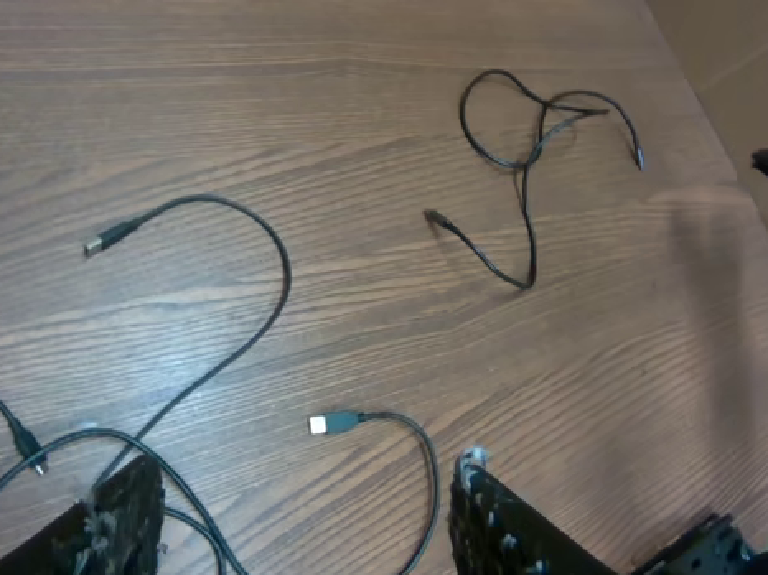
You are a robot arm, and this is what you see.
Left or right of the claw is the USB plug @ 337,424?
Hmm, right.

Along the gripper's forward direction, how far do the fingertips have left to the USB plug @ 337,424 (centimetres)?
27.8 centimetres along the approach axis.

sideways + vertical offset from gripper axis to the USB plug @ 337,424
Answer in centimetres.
Move 1.7 centimetres right and 21.5 centimetres down.

